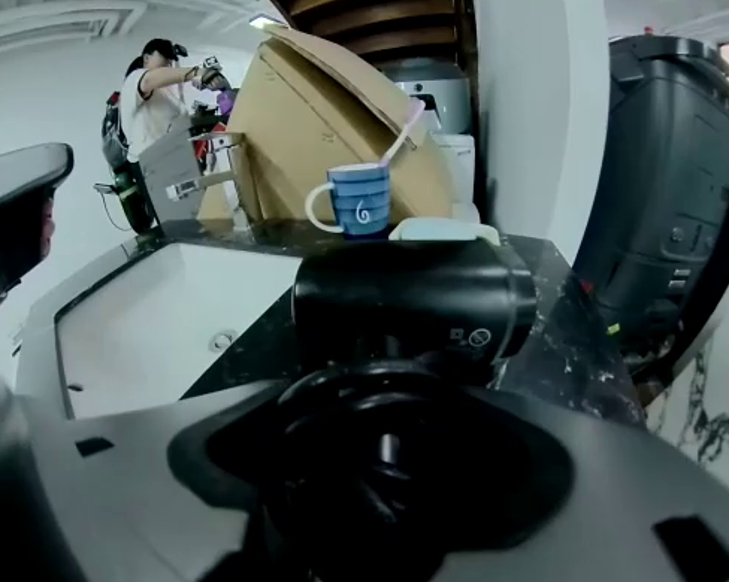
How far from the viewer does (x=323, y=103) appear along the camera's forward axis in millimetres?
235

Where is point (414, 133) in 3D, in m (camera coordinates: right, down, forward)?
(0.068, -0.213, 0.260)

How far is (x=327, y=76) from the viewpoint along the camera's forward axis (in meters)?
0.237

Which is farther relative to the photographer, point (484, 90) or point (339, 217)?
point (484, 90)

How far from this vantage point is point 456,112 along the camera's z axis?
0.901 metres

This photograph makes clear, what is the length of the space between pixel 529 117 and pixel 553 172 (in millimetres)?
278

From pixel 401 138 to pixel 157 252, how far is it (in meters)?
0.536

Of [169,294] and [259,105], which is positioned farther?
[169,294]

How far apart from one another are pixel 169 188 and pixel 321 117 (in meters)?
0.238

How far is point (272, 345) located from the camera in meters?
0.156

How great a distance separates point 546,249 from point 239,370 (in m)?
0.341

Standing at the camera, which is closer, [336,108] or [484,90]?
[336,108]

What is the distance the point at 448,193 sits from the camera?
1.504 feet

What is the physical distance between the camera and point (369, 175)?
0.225m

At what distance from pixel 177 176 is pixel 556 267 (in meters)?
1.057

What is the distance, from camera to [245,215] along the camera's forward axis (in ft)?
1.194

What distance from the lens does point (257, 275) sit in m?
0.354

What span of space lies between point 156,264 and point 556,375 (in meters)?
0.654

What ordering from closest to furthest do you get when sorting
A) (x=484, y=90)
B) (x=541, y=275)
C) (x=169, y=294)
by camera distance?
(x=541, y=275), (x=169, y=294), (x=484, y=90)

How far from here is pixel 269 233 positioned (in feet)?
1.150

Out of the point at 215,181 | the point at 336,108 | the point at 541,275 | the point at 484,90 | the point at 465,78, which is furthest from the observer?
the point at 484,90

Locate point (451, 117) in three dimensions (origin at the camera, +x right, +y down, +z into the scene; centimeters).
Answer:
(44.9, -88.1, 91.6)

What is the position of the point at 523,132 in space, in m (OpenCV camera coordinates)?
(0.525, -0.514, 0.543)
